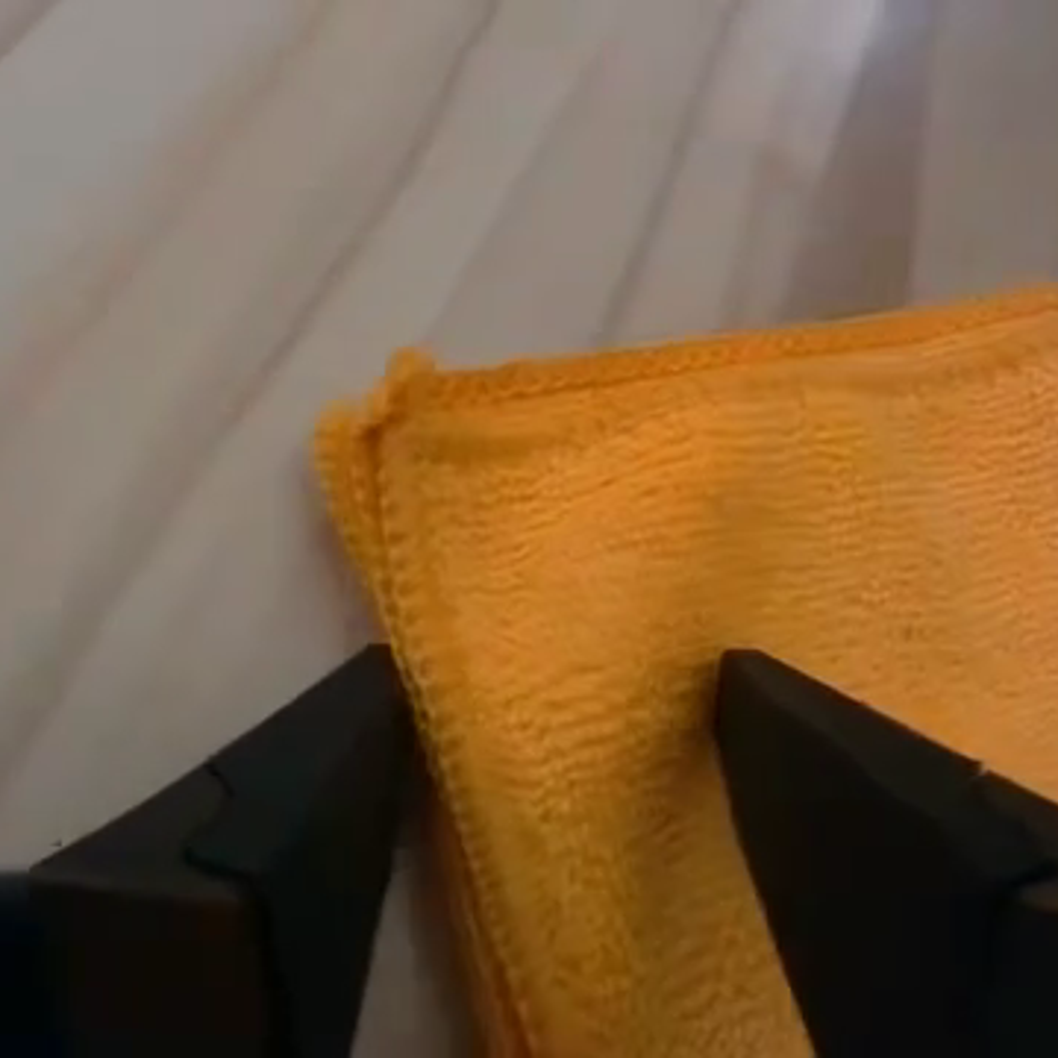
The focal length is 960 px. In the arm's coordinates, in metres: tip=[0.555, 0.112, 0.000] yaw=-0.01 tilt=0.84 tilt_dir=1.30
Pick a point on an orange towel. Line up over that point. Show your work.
Orange towel: pixel (1044, 504)
Going straight down, the gripper lands at: (581, 704)
Gap right in the picture ≈ 0.070 m
Gap up in the picture ≈ 0.033 m
Picture right, in the arm's axes = (cos(yaw), sin(yaw)) = (cos(-0.01), sin(-0.01)) = (1.000, -0.010)
Picture up, in the arm's axes = (-sin(yaw), cos(yaw)) = (0.010, 1.000)
Move = gap right * picture right + gap up * picture up = 0.070 * (1.000, -0.010) + 0.033 * (0.010, 1.000) = (0.070, 0.032) m
Goal = tip + move = (0.555, 0.112) + (0.070, 0.032) = (0.625, 0.144) m
Distance to move = sqrt(0.070^2 + 0.032^2) = 0.077 m
Lined up to begin with (within 0.02 m)? 0.077 >= 0.02, so no
